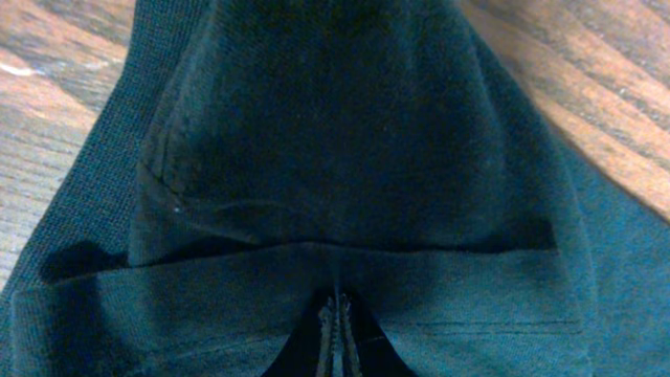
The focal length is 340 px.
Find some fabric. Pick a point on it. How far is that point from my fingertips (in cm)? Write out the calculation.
Where the fingertips would meet: at (334, 309), depth ≈ 9.5 cm
Fabric: at (325, 151), depth ≈ 8.6 cm
Ahead = object depth - fingertip depth = 8.6 - 9.5 = -0.9 cm
Right of the fingertips ≈ -0.2 cm
Down from the fingertips ≈ -4.3 cm
Total distance = √(ahead² + right² + down²) = √((-0.9)² + (-0.2)² + (-4.3)²) = 4.4 cm
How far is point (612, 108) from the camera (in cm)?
9.8
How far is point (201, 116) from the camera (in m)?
0.077
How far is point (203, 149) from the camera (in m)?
0.079
